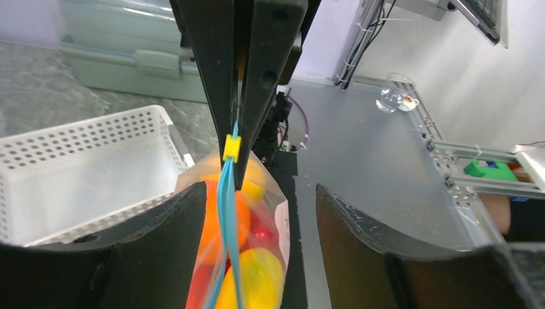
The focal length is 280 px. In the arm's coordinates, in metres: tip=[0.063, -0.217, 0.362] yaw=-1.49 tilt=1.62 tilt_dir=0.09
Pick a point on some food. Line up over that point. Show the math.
Food: at (261, 271)
Spot straight below the gripper: (242, 259)
Error right in the image ≈ 0.017 m
Error up in the image ≈ -0.006 m
Image right, in the arm's axes = (cos(yaw), sin(yaw)) = (cos(-1.49), sin(-1.49)) = (0.081, -0.997)
Image up, in the arm's axes = (-sin(yaw), cos(yaw)) = (0.997, 0.081)
Move = error right × image right + error up × image up = 0.017 × (0.081, -0.997) + (-0.006) × (0.997, 0.081) = (-0.005, -0.017) m
Goal = tip + move = (0.063, -0.217) + (-0.005, -0.017) = (0.058, -0.234) m
Distance to move = √((-0.005)² + (-0.017)²) = 0.018 m
Lined up before the move (within 0.02 m)? 0.018 < 0.02, so yes
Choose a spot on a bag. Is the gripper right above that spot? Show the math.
Bag: at (259, 199)
Spot straight below the gripper: (242, 259)
Error right in the image ≈ 0.012 m
Error up in the image ≈ 0.057 m
Image right, in the arm's axes = (cos(yaw), sin(yaw)) = (cos(-1.49), sin(-1.49)) = (0.081, -0.997)
Image up, in the arm's axes = (-sin(yaw), cos(yaw)) = (0.997, 0.081)
Move = error right × image right + error up × image up = 0.012 × (0.081, -0.997) + 0.057 × (0.997, 0.081) = (0.058, -0.007) m
Goal = tip + move = (0.063, -0.217) + (0.058, -0.007) = (0.121, -0.224) m
Distance to move = √(0.058² + (-0.007)²) = 0.058 m
Lined up (within 0.02 m)? 0.058 ≥ 0.02, so no
